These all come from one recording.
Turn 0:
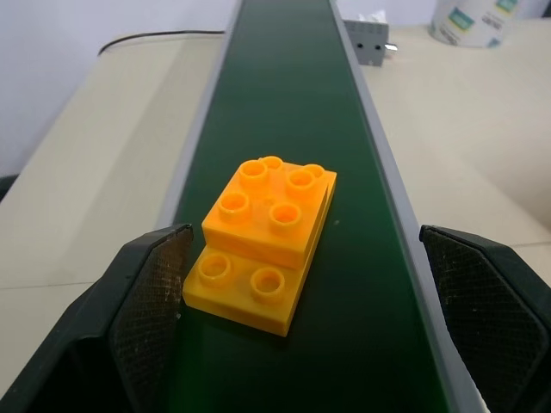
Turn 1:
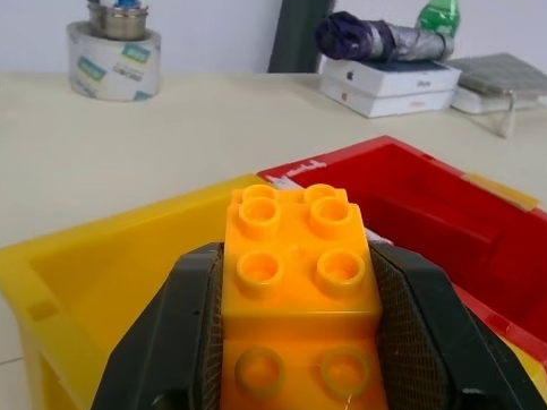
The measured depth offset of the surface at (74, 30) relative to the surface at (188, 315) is 36.3 centimetres.
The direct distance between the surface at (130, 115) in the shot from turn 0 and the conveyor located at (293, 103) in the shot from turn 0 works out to 19.9 centimetres.
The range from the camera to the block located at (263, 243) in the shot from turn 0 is 9.3 centimetres.
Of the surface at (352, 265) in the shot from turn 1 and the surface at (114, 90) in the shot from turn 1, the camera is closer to the surface at (352, 265) in the shot from turn 1.
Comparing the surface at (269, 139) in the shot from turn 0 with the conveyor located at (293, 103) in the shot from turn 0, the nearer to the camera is the surface at (269, 139) in the shot from turn 0.
